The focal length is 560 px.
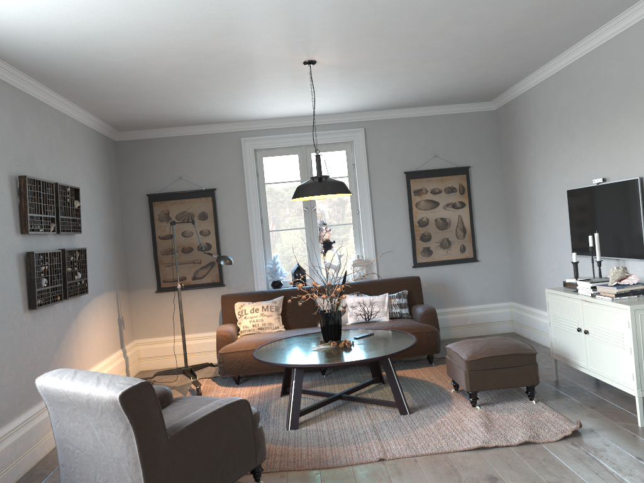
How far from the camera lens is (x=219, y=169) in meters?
6.47

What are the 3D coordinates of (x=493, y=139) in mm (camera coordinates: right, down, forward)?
(2041, -1174, 6642)

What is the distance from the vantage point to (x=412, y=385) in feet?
15.6

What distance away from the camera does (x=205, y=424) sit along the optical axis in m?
2.75

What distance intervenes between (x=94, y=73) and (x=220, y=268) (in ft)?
9.18

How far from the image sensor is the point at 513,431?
3531mm

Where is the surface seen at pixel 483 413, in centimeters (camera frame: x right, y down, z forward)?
(113, 122, 388)

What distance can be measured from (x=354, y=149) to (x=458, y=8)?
3.03 metres

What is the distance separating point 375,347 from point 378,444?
2.73 feet

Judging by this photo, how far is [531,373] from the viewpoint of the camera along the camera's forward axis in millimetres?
3996

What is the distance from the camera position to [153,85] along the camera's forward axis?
4648 millimetres

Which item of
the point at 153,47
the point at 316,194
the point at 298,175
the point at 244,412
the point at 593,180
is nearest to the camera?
the point at 244,412

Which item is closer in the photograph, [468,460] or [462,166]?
[468,460]

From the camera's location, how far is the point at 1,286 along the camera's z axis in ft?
11.9

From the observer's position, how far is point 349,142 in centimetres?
661

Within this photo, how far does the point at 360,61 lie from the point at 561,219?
96.3 inches

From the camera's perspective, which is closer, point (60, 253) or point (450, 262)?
point (60, 253)

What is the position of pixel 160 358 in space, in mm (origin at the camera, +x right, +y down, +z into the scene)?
(-1858, 1387, 6398)

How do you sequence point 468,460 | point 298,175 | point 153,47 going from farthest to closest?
point 298,175 > point 153,47 > point 468,460

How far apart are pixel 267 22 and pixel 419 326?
312cm

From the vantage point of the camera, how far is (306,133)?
21.3ft

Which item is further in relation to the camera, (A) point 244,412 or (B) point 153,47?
(B) point 153,47

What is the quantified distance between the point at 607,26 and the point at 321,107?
2.87 meters
